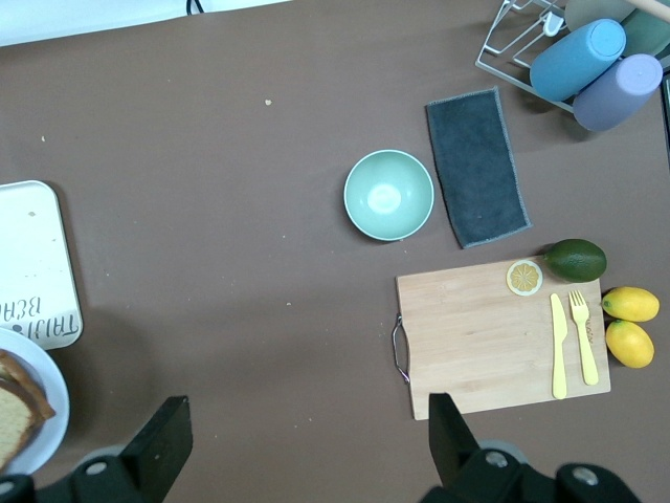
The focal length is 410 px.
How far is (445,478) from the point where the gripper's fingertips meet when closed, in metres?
0.06

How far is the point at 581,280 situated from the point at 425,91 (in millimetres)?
379

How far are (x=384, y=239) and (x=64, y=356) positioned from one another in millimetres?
546

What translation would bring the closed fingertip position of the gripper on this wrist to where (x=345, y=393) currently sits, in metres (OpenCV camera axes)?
(0.025, 0.169, 0.496)

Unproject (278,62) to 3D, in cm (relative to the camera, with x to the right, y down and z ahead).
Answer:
(-9.3, -30.3, 64.1)

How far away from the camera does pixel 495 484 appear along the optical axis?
94 millimetres

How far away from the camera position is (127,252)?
25.39 inches

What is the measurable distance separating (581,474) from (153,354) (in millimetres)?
669

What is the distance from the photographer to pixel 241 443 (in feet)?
2.16

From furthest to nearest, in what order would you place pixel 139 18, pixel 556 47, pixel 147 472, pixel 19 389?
pixel 139 18 → pixel 556 47 → pixel 19 389 → pixel 147 472

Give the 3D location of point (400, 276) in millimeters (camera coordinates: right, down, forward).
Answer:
(102, 37, 657)

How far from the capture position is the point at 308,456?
0.66 metres

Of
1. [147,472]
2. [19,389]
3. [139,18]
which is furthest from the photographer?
[139,18]

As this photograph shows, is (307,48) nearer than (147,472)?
No

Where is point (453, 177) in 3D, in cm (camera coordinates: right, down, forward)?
(18.7, -12.1, 64.9)

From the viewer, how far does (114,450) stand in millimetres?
652

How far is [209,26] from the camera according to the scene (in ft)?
2.09

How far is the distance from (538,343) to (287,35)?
0.64m

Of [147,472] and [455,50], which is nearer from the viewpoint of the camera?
[147,472]

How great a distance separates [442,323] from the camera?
2.136ft

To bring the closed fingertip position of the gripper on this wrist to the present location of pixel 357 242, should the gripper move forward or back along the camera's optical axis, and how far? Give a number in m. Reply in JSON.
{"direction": "forward", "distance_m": 0.490}

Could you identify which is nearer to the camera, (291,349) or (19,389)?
(19,389)

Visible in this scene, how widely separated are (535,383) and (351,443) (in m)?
0.32

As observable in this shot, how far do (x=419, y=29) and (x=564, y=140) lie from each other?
29.7 cm

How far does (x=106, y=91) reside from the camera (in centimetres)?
63.6

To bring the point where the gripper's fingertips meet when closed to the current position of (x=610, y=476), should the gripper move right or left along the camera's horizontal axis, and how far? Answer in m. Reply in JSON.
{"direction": "right", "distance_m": 0.075}

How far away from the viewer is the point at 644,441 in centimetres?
67.3
